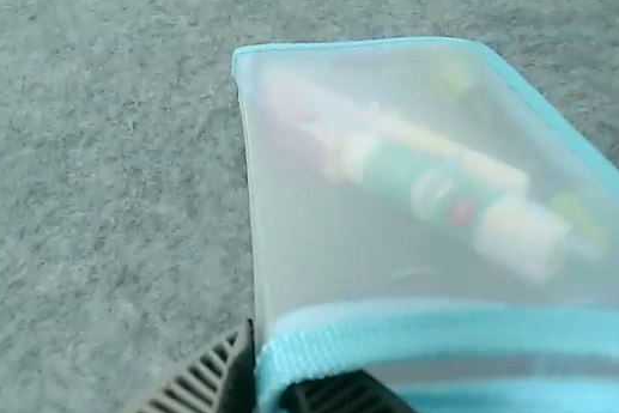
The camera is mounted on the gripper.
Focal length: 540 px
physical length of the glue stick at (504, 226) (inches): 3.8
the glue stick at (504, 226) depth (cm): 19.9
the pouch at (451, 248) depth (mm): 196
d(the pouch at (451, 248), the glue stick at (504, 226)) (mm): 22
